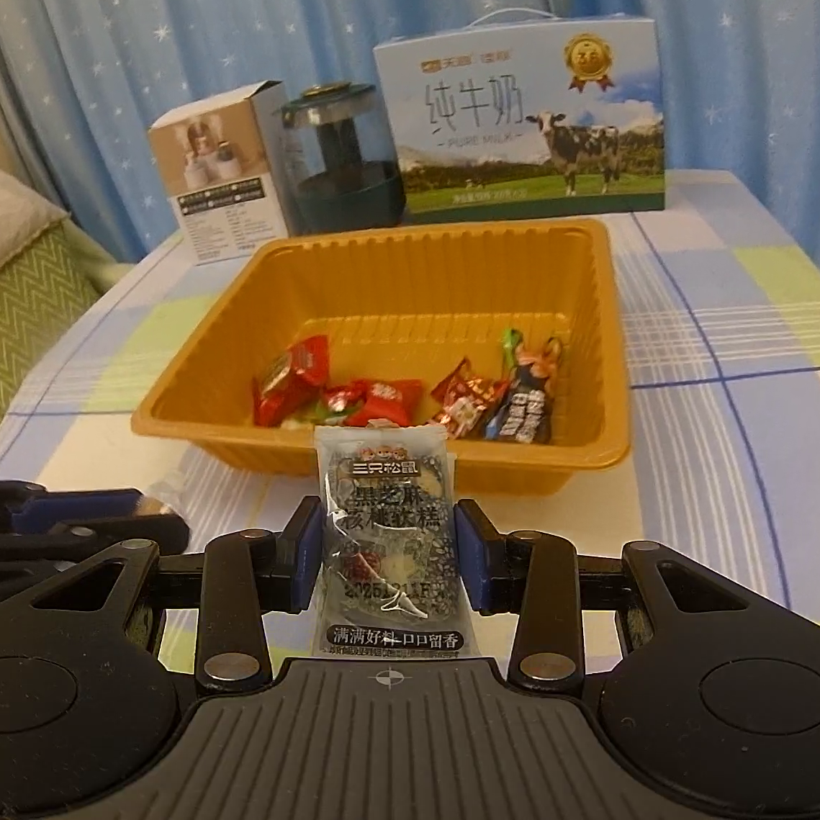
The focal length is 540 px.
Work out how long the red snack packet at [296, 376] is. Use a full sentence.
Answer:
The real-world length of the red snack packet at [296, 376] comes to approximately 6.9 cm.
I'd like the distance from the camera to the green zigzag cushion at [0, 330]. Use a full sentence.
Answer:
The range from the camera to the green zigzag cushion at [0, 330] is 98.9 cm.
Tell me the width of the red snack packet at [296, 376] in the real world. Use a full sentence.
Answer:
The physical width of the red snack packet at [296, 376] comes out to 3.5 cm.
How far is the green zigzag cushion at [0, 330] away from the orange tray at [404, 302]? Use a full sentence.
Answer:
Taking depth into account, the green zigzag cushion at [0, 330] and the orange tray at [404, 302] are 105.7 cm apart.
